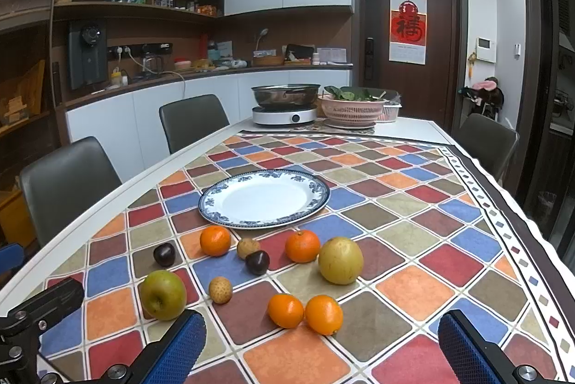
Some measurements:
Query: To narrow the gap between the yellow pear and the green apple by nudging only the green apple, which side of the green apple do you touch, right or left, in the camera's view? Format: JSON
Result: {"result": "left"}
Query: Counting the yellow pear and the green apple, how many lie further left in the image than the green apple: one or none? Format: JSON
Result: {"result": "none"}
